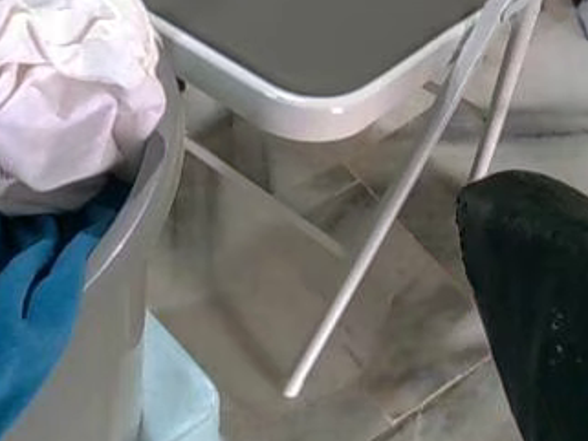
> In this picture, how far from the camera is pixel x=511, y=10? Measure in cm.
approximately 72.8 cm
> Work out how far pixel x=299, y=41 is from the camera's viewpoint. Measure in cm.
approximately 65.6 cm
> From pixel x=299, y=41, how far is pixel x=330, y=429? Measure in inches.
approximately 18.0 in
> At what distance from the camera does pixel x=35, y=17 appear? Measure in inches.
approximately 10.7 in
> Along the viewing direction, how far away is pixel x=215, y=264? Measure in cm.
approximately 100.3 cm
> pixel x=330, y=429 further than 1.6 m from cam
no
